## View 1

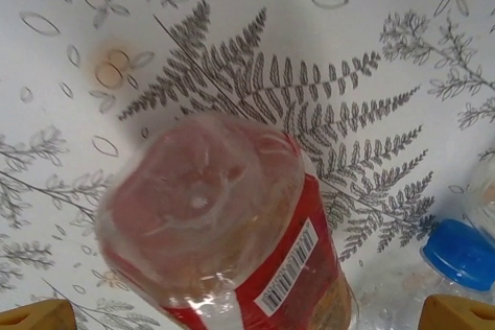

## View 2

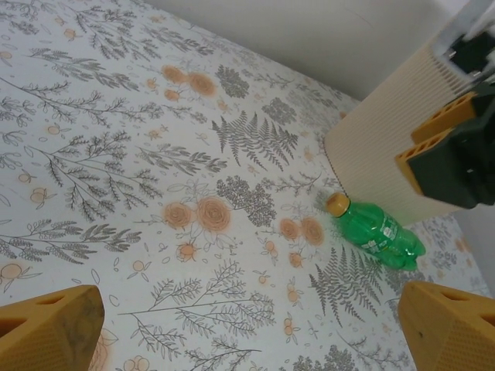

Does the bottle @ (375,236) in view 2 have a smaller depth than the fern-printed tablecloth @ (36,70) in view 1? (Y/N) N
